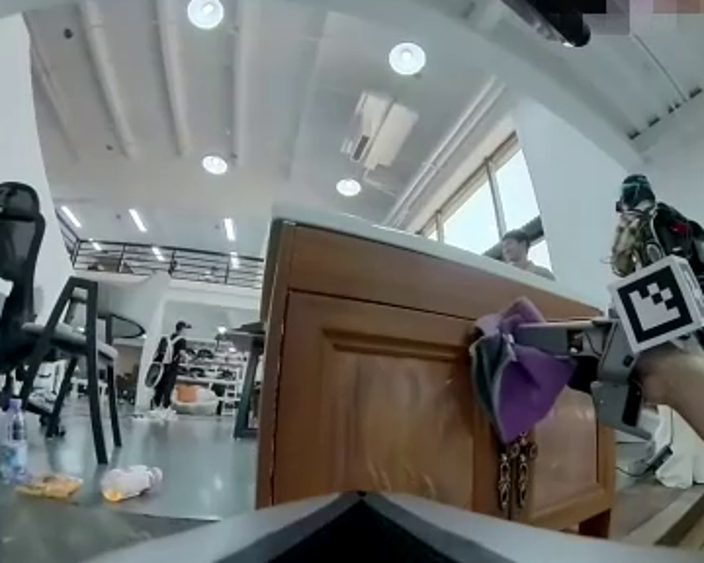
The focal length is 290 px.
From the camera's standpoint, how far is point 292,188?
7025 mm

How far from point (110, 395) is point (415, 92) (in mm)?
5797

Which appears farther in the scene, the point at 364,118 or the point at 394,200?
the point at 394,200

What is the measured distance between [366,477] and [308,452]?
6.6 cm

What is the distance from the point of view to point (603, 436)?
35.9cm

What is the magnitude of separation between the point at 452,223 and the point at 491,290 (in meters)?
6.066

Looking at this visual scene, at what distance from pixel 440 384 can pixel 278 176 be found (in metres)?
7.216

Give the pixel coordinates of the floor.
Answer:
(198,466)

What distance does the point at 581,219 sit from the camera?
2783 millimetres

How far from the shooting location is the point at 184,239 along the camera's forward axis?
705.0 cm

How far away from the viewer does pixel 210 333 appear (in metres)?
6.170

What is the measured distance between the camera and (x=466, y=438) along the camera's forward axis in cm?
28.8

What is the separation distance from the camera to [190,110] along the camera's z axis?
529.6 cm

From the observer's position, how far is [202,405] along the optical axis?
5023mm

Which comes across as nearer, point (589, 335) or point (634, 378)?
point (634, 378)

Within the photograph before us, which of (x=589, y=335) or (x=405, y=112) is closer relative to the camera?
(x=589, y=335)

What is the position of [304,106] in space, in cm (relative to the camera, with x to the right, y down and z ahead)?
(-89.1, -331.6, 538.2)

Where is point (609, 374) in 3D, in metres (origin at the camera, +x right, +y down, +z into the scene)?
(0.231, 0.072, 0.204)
